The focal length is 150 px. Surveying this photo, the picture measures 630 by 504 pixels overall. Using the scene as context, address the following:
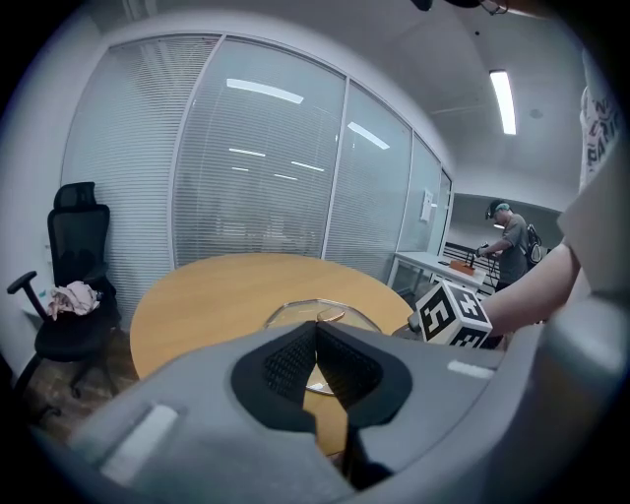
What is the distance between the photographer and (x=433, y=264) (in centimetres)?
137.6

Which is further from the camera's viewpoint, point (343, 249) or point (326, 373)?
point (343, 249)

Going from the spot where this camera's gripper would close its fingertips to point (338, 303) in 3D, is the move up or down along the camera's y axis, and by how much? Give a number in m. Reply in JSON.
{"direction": "down", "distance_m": 0.137}

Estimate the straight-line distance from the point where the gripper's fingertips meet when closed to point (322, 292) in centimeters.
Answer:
46.7

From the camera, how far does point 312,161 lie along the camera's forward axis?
40.33 inches

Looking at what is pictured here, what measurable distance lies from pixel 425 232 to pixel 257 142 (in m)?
2.629

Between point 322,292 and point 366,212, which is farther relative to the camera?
point 366,212

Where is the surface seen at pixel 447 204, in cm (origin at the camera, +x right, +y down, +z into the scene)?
(290.0, -97.7, 253.8)

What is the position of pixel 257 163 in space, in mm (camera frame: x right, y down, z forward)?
(-377, -560, 864)

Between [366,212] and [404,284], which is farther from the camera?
[404,284]

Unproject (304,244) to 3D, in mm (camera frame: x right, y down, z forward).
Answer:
(-81, -33, 1173)

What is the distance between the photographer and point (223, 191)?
2.688 feet

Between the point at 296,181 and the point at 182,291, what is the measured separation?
0.941 m

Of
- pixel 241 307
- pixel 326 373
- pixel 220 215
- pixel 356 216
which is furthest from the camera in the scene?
pixel 356 216

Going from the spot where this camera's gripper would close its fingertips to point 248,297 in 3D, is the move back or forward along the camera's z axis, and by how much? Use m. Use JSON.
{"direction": "forward", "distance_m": 0.334}

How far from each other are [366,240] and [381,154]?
917 mm

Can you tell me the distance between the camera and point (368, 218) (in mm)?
1406

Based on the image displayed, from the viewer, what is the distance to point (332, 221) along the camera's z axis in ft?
4.000

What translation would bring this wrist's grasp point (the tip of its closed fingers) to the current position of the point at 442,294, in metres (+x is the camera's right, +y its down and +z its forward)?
(0.150, 0.004, 0.036)

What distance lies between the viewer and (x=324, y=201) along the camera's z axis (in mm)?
1153

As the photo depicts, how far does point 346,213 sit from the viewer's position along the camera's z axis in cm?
126.2

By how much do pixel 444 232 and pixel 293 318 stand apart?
3802mm

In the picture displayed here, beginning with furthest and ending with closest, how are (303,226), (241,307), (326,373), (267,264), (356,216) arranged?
1. (356,216)
2. (303,226)
3. (267,264)
4. (241,307)
5. (326,373)

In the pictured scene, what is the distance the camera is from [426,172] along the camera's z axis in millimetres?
1792

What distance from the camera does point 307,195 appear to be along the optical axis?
1.079 meters

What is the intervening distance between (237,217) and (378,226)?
4.376 ft
